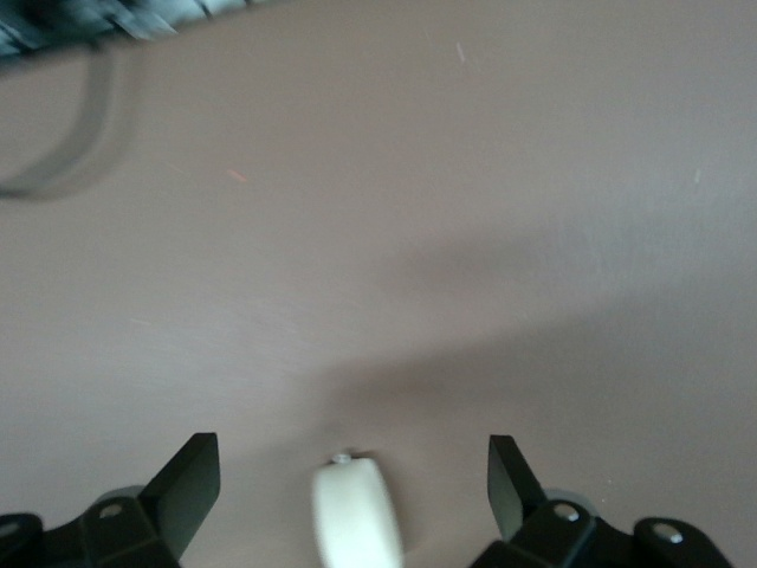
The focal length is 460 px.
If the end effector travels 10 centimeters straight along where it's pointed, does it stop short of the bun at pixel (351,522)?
No.
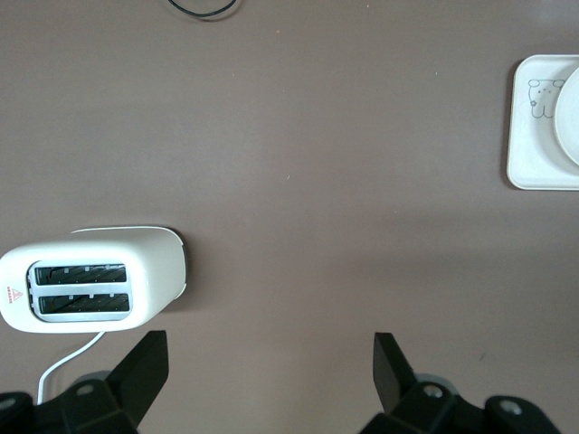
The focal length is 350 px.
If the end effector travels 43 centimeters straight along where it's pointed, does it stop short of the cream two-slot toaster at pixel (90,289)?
No.
